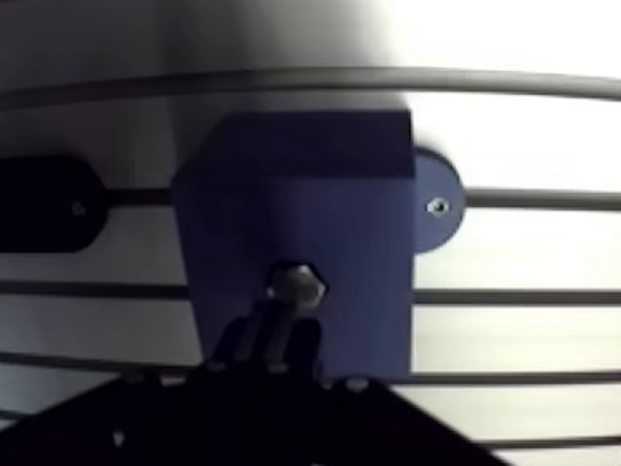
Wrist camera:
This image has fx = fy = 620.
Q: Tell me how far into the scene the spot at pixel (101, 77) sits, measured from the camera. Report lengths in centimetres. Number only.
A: 24.4
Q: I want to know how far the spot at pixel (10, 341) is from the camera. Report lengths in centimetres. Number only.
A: 32.3
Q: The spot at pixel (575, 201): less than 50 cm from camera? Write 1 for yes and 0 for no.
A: 1
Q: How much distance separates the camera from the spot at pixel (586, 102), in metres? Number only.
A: 0.223
